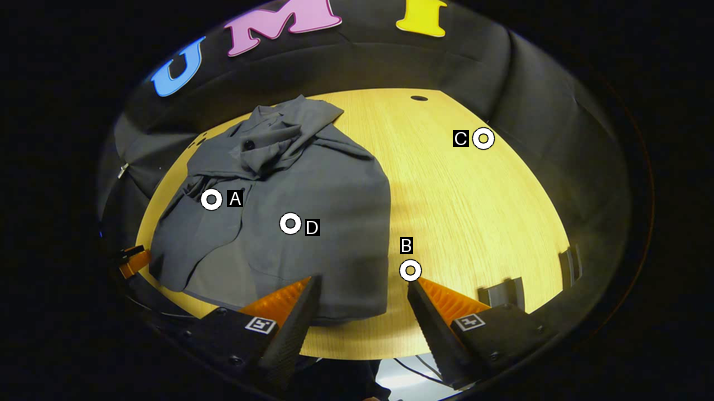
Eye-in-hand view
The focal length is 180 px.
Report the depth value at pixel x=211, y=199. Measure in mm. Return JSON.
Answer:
{"answer_mm": 264}
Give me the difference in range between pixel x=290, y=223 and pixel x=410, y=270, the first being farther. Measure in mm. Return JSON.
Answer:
{"answer_mm": 48}
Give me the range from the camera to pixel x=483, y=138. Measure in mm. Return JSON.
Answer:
{"answer_mm": 285}
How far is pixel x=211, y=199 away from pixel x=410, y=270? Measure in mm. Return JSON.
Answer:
{"answer_mm": 364}
